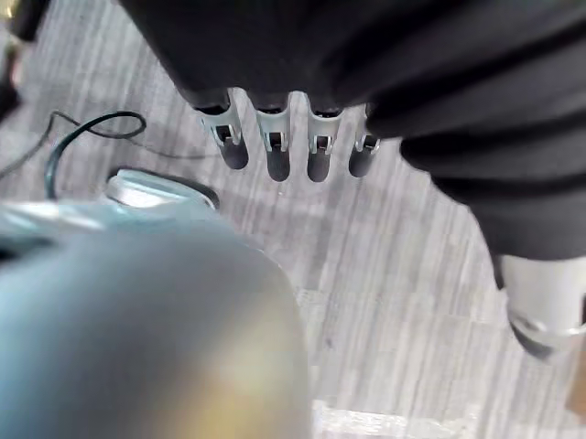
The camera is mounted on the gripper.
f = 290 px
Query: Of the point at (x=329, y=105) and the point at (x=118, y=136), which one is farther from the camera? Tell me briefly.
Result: That's the point at (x=118, y=136).
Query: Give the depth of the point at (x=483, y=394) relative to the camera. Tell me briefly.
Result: Maybe 32.5in.
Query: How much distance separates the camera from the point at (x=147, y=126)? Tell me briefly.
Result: About 21.5in from the camera.
